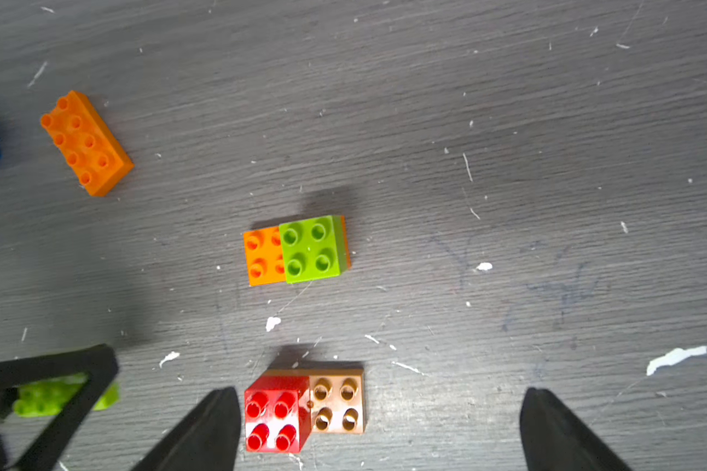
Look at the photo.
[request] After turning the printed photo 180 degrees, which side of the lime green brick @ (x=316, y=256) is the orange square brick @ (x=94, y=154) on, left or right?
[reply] right
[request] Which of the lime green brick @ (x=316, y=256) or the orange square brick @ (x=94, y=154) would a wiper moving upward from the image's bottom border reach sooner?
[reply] the lime green brick
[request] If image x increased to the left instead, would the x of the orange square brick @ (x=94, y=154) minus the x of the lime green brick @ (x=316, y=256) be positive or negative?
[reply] positive
